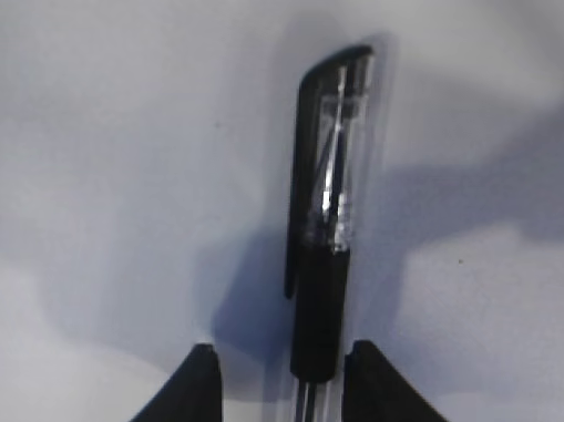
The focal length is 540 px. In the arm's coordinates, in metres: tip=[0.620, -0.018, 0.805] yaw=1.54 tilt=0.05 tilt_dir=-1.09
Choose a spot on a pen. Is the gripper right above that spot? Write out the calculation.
Pen: pixel (334, 88)
Where the gripper would land: (279, 346)
Offset right in the picture ≈ 0.009 m
Offset up in the picture ≈ 0.057 m
Picture right, in the arm's axes = (cos(yaw), sin(yaw)) = (cos(1.54), sin(1.54)) = (0.031, 1.000)
Picture up, in the arm's axes = (-sin(yaw), cos(yaw)) = (-1.000, 0.031)
Move = offset right × picture right + offset up × picture up = 0.009 × (0.031, 1.000) + 0.057 × (-1.000, 0.031) = (-0.057, 0.011) m
Goal = tip + move = (0.620, -0.018) + (-0.057, 0.011) = (0.563, -0.007) m
Length of the move = √((-0.057)² + 0.011²) = 0.058 m
Lined up (within 0.02 m)? 0.058 ≥ 0.02, so no
